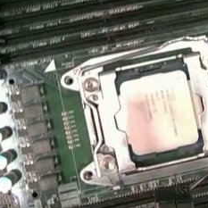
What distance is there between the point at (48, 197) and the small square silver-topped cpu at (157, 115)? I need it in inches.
The distance is about 3.1 inches.
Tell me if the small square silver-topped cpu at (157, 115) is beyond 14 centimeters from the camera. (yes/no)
yes
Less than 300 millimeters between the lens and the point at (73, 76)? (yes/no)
yes
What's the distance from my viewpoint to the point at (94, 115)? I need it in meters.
Depth: 0.206 meters.
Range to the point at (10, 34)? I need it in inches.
I'd say 8.1 inches.
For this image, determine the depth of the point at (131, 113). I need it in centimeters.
About 20.1 centimeters.
